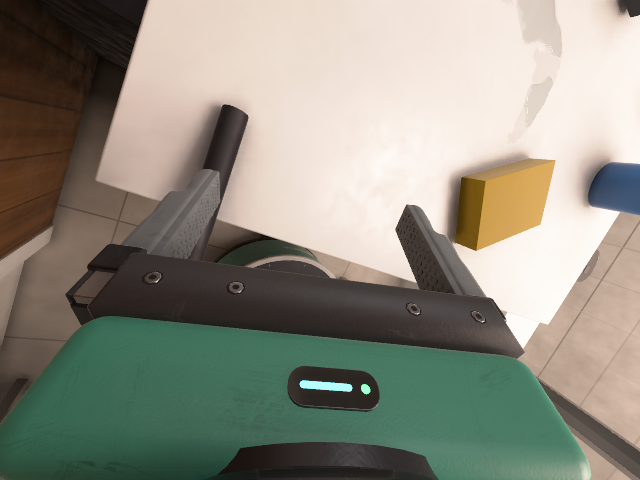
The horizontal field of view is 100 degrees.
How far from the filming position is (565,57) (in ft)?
1.094

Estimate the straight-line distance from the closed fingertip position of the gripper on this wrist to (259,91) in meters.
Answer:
0.110

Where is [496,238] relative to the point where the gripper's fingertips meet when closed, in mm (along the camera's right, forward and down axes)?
(232, 184, 21)

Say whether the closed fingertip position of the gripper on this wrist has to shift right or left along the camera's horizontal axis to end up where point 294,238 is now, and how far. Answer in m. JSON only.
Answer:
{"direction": "left", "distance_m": 0.021}

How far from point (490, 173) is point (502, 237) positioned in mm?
88

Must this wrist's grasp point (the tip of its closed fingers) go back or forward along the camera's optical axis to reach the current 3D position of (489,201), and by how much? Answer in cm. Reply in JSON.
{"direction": "forward", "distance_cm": 15.3}

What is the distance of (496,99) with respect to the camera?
12.19 inches

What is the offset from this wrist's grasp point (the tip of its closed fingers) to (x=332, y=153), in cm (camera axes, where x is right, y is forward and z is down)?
(1.5, 8.5, -5.7)

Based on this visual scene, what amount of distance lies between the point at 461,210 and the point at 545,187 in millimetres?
123

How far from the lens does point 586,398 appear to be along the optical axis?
2.077 metres

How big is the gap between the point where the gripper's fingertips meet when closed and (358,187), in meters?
0.121

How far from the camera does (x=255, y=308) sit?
0.067 metres

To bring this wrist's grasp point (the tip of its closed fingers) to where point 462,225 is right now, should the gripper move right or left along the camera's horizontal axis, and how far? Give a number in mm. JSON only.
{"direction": "right", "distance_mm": 188}

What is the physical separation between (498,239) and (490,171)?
0.089 meters

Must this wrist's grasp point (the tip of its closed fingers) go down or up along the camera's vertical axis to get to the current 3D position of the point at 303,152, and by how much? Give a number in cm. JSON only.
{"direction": "up", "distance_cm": 5.5}

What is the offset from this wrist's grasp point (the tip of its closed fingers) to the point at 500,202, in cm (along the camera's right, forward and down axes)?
(22.3, 16.2, -2.3)

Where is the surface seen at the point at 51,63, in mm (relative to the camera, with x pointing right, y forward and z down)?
(-561, 560, -369)

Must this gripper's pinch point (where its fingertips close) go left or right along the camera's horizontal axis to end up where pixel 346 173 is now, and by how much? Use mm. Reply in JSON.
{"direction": "right", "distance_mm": 29}

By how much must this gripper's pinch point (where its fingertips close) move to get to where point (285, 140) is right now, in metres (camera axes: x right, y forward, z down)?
(-0.026, 0.064, -0.061)

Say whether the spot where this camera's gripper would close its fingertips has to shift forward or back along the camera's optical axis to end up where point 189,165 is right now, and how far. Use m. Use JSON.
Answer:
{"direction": "forward", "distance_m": 0.041}
